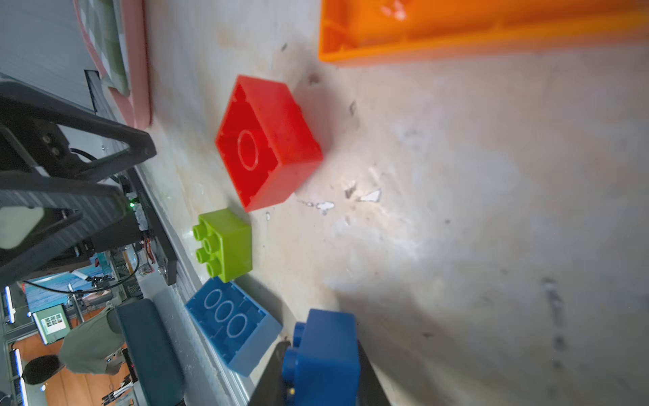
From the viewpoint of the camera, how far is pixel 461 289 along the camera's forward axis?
0.062 meters

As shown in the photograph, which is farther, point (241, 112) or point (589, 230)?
point (241, 112)

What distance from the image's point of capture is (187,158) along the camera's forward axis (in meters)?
0.185

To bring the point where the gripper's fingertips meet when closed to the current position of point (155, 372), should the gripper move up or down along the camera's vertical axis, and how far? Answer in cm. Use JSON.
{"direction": "down", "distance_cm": 24.3}

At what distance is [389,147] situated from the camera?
0.220 ft

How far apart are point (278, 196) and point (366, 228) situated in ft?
0.118

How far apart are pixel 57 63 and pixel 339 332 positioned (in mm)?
621

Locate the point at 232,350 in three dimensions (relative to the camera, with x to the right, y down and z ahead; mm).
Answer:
(-49, 71, 128)

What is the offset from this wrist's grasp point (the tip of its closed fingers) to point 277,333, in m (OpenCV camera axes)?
(-0.026, 0.016, 0.042)

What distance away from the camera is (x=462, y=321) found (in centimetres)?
6.4

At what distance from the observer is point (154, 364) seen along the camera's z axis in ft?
1.509

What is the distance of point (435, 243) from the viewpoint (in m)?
0.064

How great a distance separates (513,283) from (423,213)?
0.025 meters

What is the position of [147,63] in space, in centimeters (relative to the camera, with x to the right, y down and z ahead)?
(-15.1, -12.4, 19.9)

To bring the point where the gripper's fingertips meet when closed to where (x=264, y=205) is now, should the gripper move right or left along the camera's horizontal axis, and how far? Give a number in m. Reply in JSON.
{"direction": "left", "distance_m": 0.023}

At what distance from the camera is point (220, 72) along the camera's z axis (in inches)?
4.82

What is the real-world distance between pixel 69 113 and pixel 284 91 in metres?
0.153

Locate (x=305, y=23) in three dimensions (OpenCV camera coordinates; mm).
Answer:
(-5, -60, 77)

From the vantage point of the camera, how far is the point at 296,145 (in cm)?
7.6

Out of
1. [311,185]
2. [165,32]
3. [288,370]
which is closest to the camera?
[288,370]

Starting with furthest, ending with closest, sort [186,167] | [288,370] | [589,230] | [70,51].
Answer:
1. [70,51]
2. [186,167]
3. [288,370]
4. [589,230]

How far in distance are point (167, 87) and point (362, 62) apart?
0.185 meters

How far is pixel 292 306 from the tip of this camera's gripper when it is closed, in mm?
34

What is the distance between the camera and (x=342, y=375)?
6.6 cm

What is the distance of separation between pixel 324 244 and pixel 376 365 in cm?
5.0
